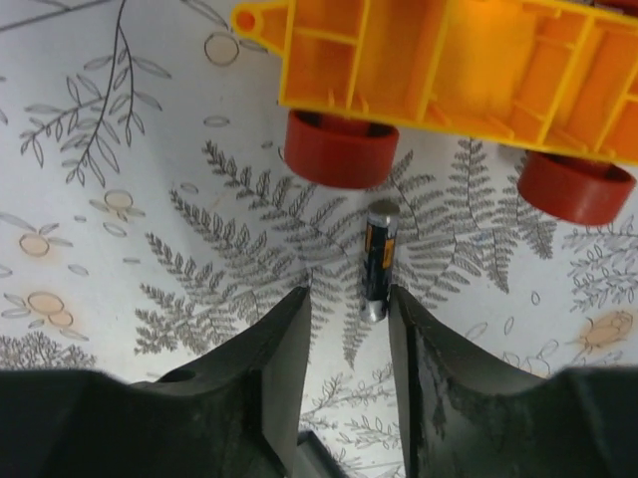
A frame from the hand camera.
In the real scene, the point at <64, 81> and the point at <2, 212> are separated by 5 centimetres, point to point.
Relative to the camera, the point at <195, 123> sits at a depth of 12 centimetres.
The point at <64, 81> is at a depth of 12 centimetres.
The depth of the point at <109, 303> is 16 centimetres.
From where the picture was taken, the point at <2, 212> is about 14 centimetres away.
